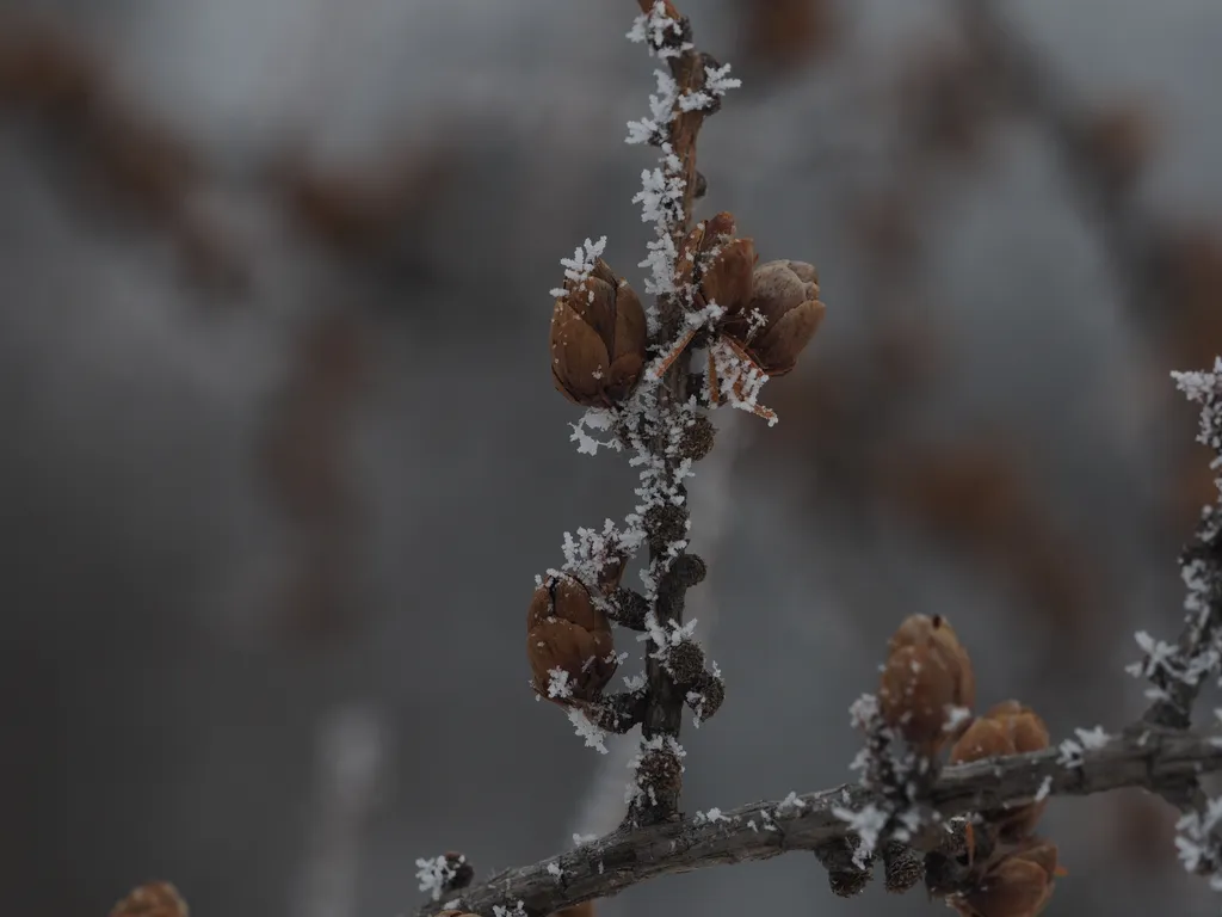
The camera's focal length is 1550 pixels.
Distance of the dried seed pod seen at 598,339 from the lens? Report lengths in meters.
~0.157 m

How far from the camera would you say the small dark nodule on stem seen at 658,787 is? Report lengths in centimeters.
~16.4 cm

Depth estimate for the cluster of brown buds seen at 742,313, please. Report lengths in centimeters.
~15.9 cm

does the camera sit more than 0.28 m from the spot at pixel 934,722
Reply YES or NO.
NO

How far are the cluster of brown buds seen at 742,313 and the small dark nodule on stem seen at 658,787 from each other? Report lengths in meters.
~0.051 m

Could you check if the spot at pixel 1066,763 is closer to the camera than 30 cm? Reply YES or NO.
YES

